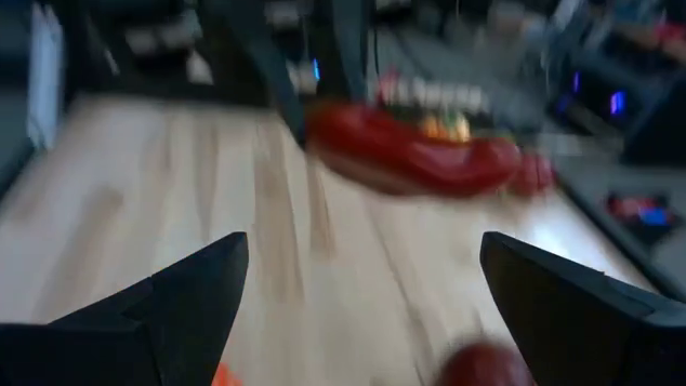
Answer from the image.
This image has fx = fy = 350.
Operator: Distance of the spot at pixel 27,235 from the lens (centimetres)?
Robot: 31.3 cm
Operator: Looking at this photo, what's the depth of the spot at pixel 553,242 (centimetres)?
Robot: 48.0 cm
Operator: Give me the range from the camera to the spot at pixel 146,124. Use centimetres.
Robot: 47.4 cm
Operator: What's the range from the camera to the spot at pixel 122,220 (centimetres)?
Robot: 34.9 cm
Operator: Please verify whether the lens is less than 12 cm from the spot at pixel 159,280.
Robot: yes
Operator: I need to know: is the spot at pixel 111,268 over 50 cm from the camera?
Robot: no
